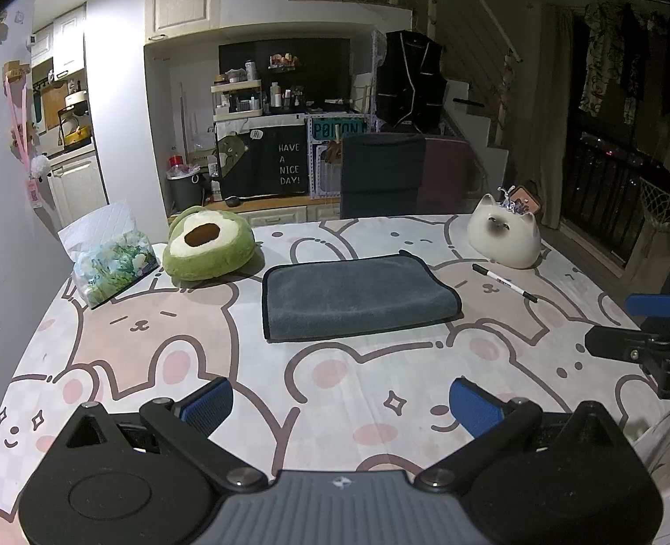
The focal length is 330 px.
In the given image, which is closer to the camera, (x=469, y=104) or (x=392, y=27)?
(x=392, y=27)

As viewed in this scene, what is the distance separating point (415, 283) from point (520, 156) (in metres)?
2.914

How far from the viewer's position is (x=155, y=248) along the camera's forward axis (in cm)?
68.1

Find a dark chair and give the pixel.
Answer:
[382, 174]

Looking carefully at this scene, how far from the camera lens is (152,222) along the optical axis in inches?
80.33

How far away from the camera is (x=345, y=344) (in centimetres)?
44.0

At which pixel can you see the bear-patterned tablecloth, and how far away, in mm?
[342,378], 391 mm

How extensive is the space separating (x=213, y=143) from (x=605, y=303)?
8.252 feet

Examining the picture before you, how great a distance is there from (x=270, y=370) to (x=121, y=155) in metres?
2.076

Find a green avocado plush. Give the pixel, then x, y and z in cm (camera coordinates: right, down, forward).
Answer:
[207,243], at (-21.5, -5.2, 52.6)

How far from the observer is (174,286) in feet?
1.815

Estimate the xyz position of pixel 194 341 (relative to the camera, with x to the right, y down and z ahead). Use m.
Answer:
(-0.204, 0.097, 0.439)

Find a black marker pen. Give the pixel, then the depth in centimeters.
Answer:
(504, 282), 56.5 centimeters

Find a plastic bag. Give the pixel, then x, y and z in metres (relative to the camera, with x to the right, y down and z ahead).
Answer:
(110,264), at (-0.425, -0.026, 0.519)

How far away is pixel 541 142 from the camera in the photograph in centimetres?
248.1

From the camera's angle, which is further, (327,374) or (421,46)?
(421,46)

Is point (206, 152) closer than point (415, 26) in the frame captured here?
No

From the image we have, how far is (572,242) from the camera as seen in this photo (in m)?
2.376

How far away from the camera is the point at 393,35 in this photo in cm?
163.2

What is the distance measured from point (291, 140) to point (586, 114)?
8.276 feet

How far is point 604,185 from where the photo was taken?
6.724 feet

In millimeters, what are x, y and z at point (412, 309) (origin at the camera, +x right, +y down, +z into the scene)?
(113, 53, 465)

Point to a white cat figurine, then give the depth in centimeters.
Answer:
(504, 240), 59.7 centimeters
